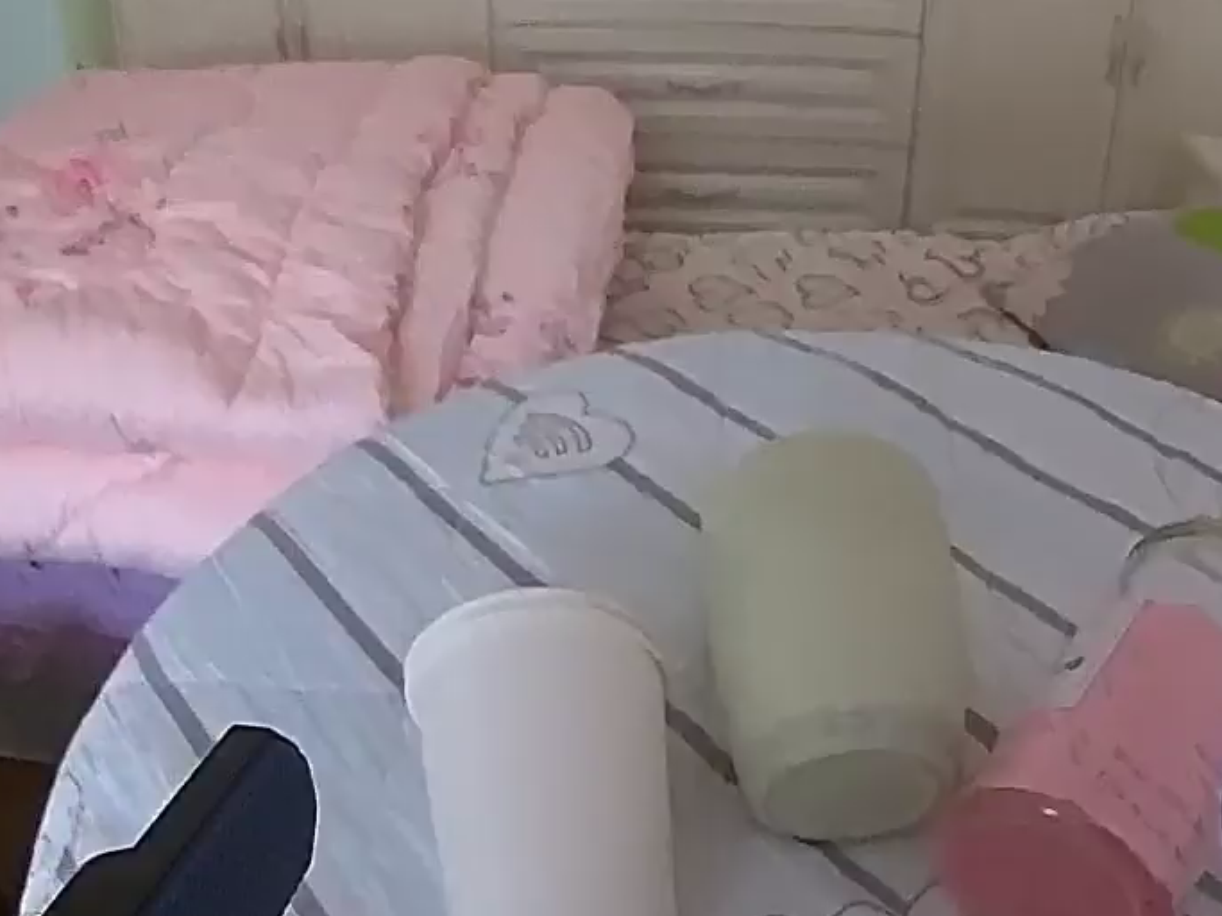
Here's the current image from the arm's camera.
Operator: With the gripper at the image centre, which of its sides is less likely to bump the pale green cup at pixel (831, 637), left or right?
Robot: Left.
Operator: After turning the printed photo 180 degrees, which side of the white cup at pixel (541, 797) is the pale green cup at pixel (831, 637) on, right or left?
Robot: Left.
